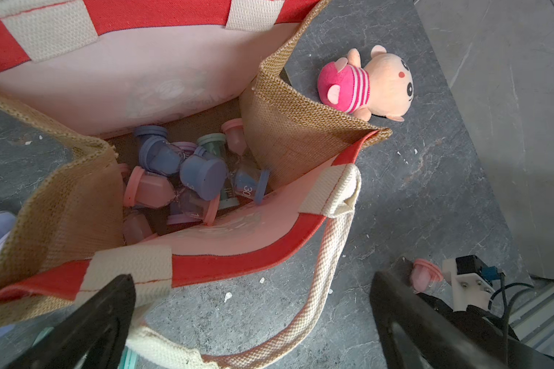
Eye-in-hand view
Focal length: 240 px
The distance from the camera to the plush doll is seventeen inches.
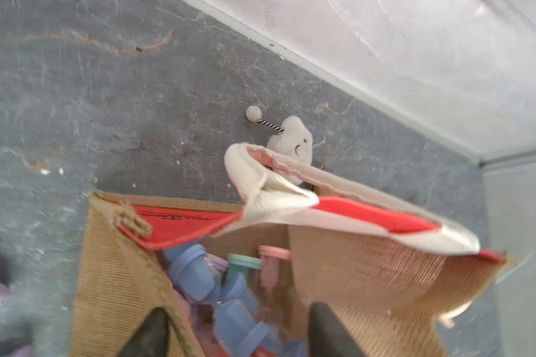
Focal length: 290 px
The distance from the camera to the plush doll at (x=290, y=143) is sixteen inches.
